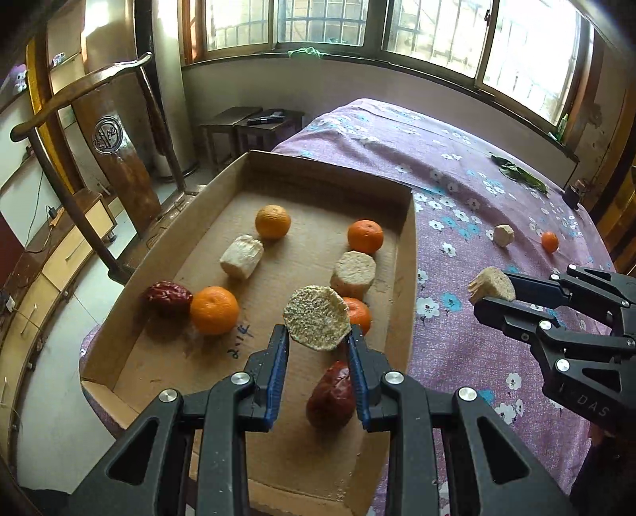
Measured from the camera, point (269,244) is 22.5 centimeters away.
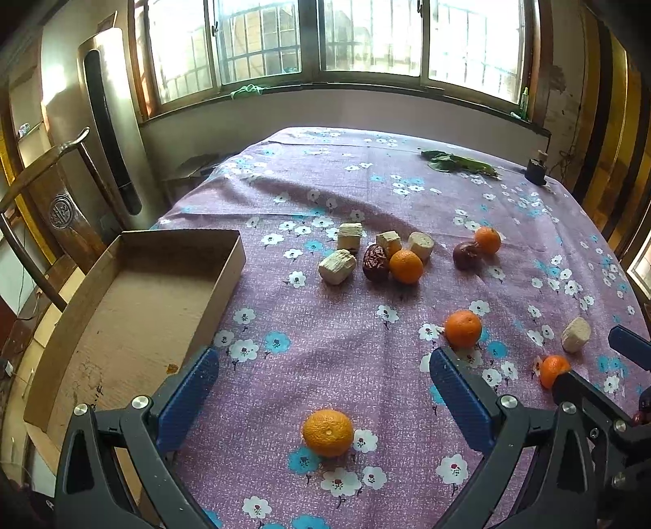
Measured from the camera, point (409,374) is 18.1 centimeters away.
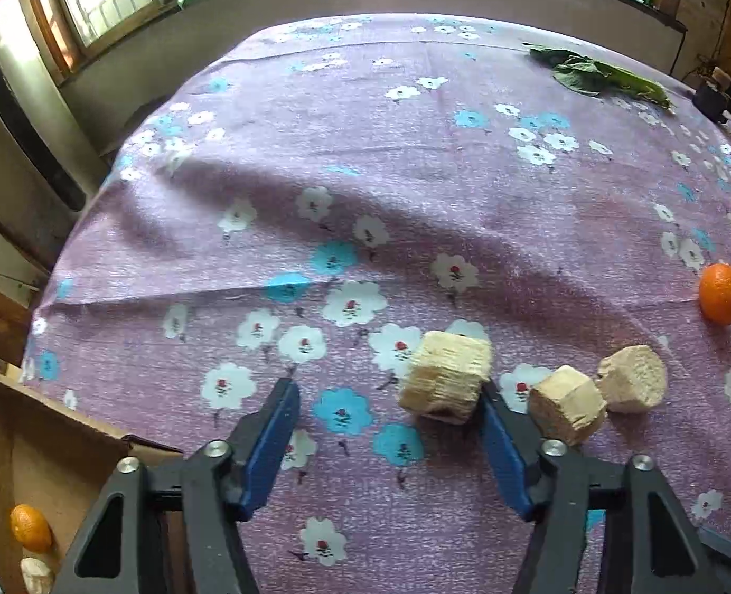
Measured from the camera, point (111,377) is 14.0 centimeters away.
